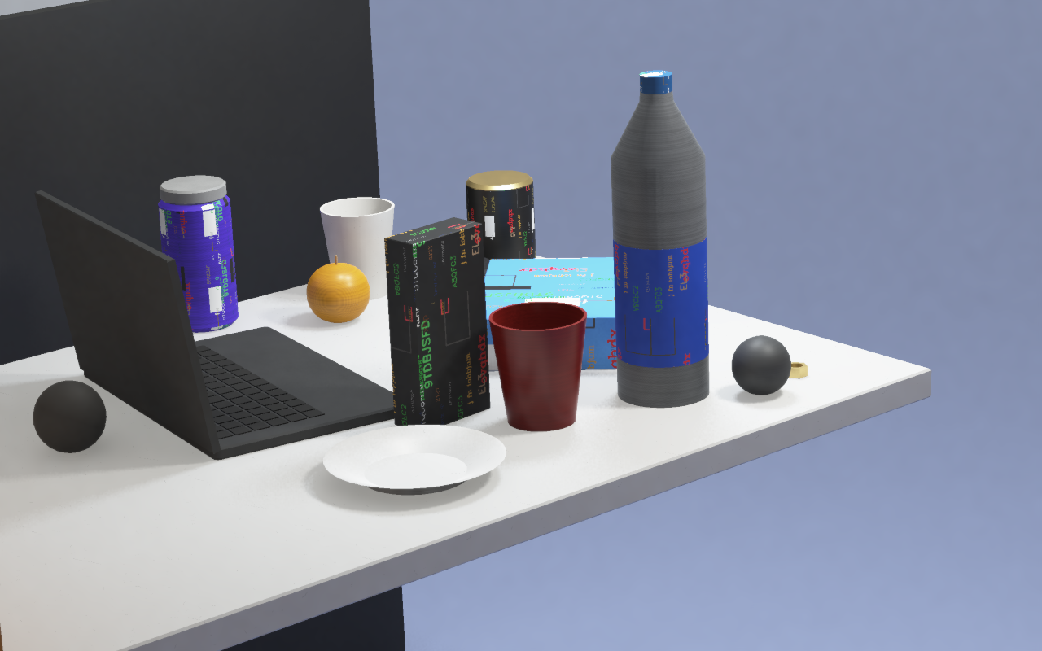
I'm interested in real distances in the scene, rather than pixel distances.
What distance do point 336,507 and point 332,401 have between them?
0.808ft

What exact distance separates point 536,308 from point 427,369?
0.123 metres

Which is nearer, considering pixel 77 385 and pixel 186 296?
pixel 77 385

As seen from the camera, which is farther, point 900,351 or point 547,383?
point 900,351

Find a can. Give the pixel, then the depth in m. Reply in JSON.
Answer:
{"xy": [503, 212], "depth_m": 2.943}

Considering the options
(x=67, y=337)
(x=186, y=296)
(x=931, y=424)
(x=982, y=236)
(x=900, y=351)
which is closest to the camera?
(x=186, y=296)

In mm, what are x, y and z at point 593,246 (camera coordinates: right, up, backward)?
(143, 156, -5398)

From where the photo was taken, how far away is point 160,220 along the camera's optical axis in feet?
9.255

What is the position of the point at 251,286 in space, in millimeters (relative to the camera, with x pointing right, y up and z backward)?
(-317, 45, -3199)

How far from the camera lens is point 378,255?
9.555 feet

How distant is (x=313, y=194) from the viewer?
323.0cm

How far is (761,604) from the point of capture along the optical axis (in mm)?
3691

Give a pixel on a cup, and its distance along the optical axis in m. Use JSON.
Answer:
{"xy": [539, 362], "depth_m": 2.480}

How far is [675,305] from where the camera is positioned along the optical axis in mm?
2531

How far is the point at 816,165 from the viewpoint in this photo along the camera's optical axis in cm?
594.4

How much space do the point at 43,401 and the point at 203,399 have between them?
15.3 centimetres

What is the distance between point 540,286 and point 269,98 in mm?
550

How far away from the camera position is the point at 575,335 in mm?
2487

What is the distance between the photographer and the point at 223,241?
2821 mm
